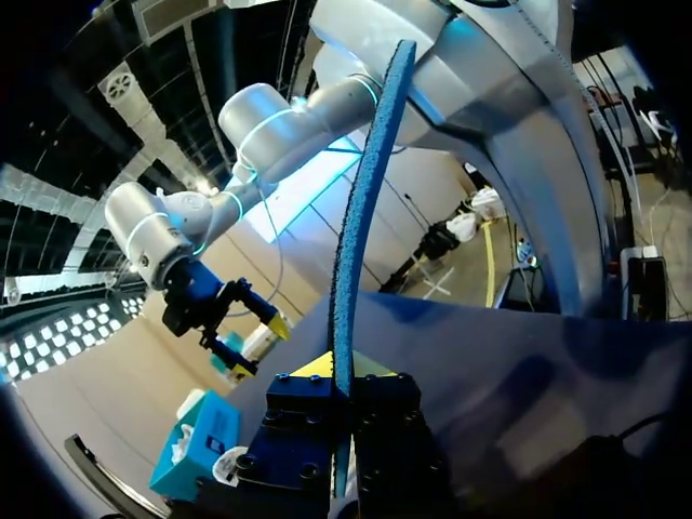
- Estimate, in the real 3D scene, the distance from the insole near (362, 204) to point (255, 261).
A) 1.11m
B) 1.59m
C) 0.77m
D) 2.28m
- D
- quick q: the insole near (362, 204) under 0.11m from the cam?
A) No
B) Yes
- B
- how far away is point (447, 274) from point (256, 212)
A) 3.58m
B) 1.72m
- B
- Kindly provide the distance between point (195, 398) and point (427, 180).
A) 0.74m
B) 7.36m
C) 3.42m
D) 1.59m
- C
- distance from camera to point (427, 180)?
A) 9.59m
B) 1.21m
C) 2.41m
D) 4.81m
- C
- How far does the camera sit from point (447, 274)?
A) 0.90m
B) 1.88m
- B
